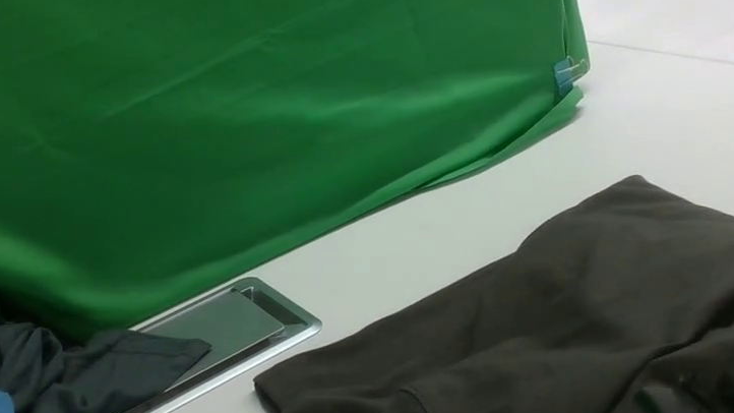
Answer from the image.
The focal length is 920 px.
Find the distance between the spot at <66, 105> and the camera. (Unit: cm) Roughly 64.7 cm from the viewpoint.
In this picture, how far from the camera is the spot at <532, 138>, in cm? Maybe 89.1 cm.
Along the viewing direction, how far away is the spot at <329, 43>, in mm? That's 753 mm.
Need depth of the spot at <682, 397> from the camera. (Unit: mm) Looks like 111 mm.
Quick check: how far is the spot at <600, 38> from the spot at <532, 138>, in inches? Just about 12.4 in.
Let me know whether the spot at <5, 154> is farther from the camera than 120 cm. nope
